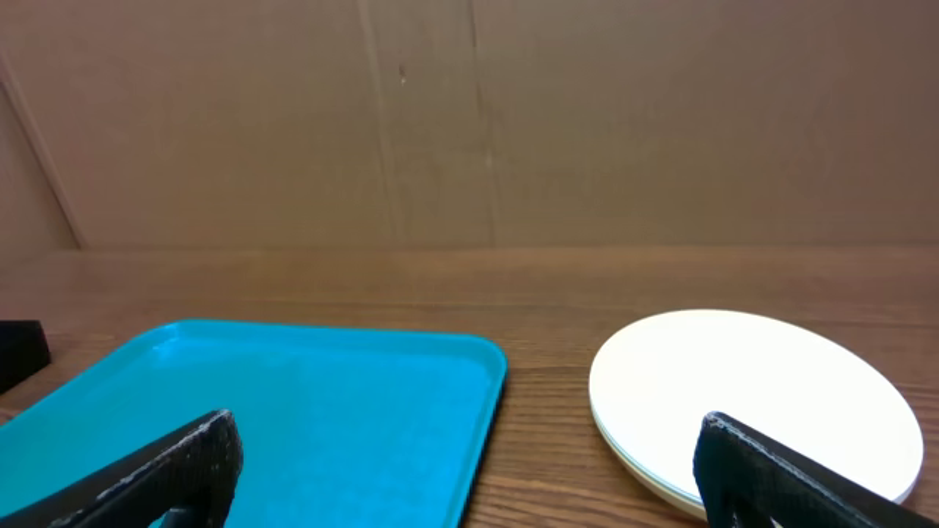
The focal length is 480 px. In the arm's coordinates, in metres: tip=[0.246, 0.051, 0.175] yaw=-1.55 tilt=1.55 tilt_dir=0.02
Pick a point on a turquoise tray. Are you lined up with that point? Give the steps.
Turquoise tray: pixel (360, 404)
Where the gripper would land, going straight down: below the image
Offset right in the image ≈ -0.109 m
Offset up in the image ≈ 0.229 m
Image right, in the arm's axes = (cos(yaw), sin(yaw)) = (cos(-1.55), sin(-1.55)) = (0.021, -1.000)
Image up, in the arm's axes = (-sin(yaw), cos(yaw)) = (1.000, 0.021)
Move = offset right × image right + offset up × image up = -0.109 × (0.021, -1.000) + 0.229 × (1.000, 0.021) = (0.227, 0.114) m
Target = tip + move = (0.246, 0.051) + (0.227, 0.114) = (0.473, 0.165) m
Distance to move = √(0.227² + 0.114²) = 0.254 m
Lined up (within 0.02 m)? 0.254 ≥ 0.02, so no
